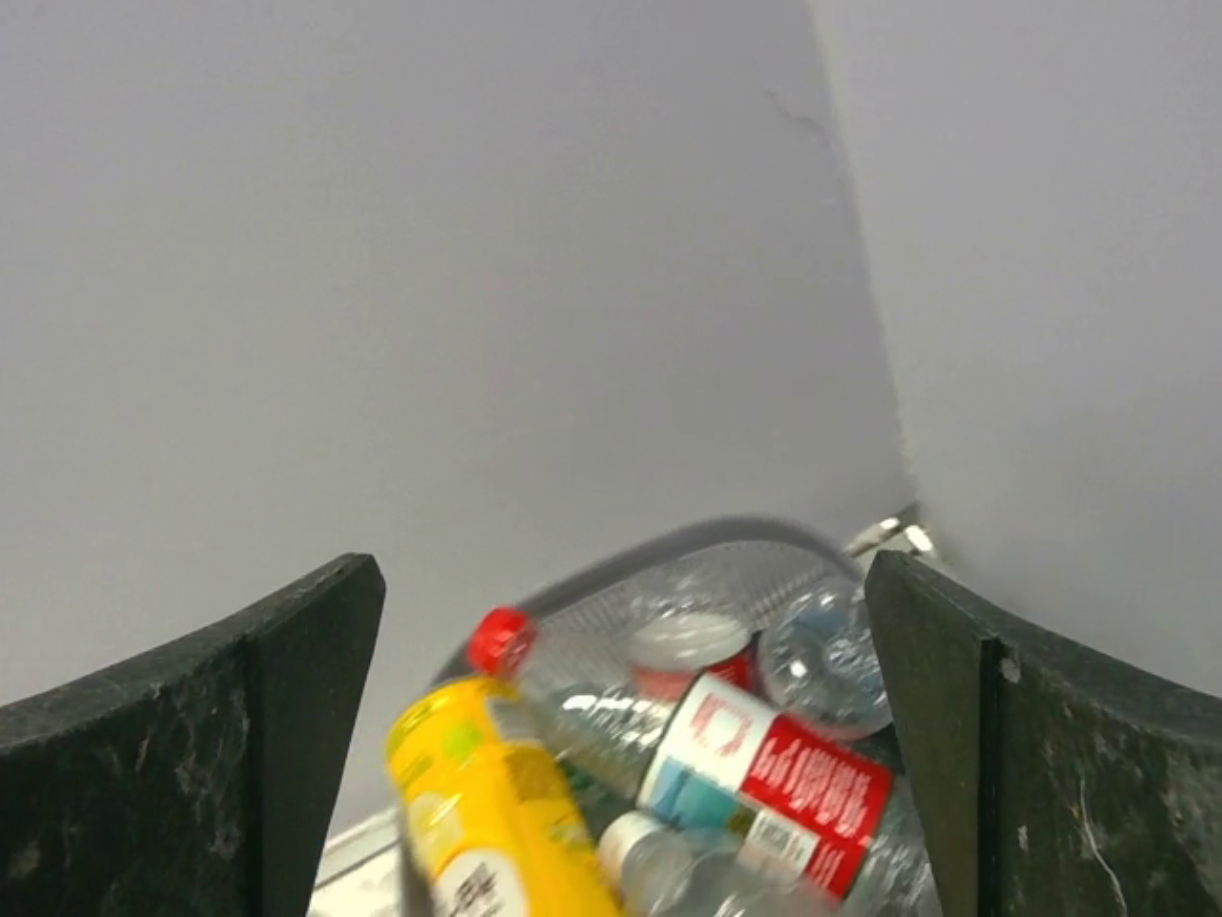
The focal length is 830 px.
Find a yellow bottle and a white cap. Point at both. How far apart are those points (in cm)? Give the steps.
Yellow bottle: pixel (497, 835), depth: about 30.7 cm
White cap: pixel (636, 826), depth: about 32.5 cm
Gap across the image: about 5.2 cm
Depth gap = 32.5 - 30.7 = 1.8 cm
Straight-line distance = sqrt(gap across the image^2 + depth gap^2) = sqrt(5.2^2 + 1.8^2) = 5.5 cm
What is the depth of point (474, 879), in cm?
29.8
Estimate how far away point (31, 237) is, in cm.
36.8
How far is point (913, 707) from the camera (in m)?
0.125
